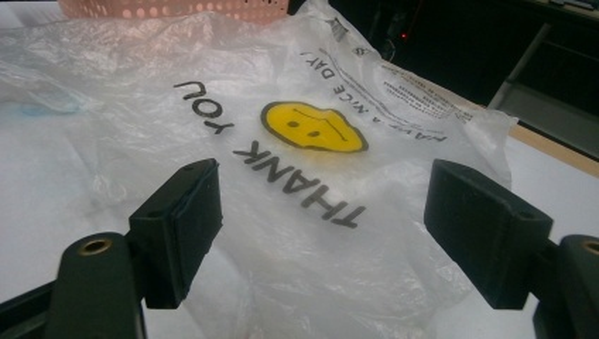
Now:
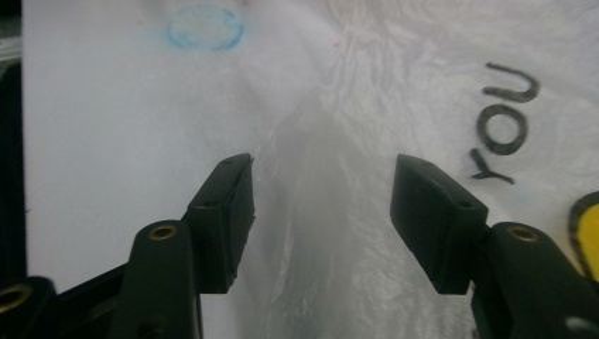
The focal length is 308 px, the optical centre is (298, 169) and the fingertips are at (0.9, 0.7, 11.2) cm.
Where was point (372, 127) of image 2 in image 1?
[149, 141]
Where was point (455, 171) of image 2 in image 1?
[207, 135]
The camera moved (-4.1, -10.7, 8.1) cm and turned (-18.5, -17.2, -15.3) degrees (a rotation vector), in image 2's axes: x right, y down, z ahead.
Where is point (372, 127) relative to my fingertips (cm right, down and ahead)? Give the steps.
Match in image 1: (149, 141)
Lens distortion: small
Corrected for the turn = (149, 141) rotated by (18.5, 17.2, 15.3) degrees = (268, 14)
Shift in y = 14 - 127 = -113 px
Pixels from centre = 14 - 169 = -155 px
Depth = (focal length * move down - pixels from centre * move ahead) / shift = (308 * (-10.7) - (-155) * 8.1) / (-113) = (-3295.6 - (-1255.5)) / (-113) = -2040.1 / (-113) = 18.1 cm
Right of the camera = (x - centre x) * depth / focal length = (372 - 298) * 18.1 / 308 = 4.3 cm
Down from the camera = (y - centre y) * depth / focal length = (127 - 169) * 18.1 / 308 = -2.5 cm
From the fingertips = (right, down, depth) - fingertips = (4.3, -2.5, 18.1) - (0.9, 0.7, 11.2) = (3.4, -3.2, 6.9) cm
Would the fingertips close on that exact spot? no
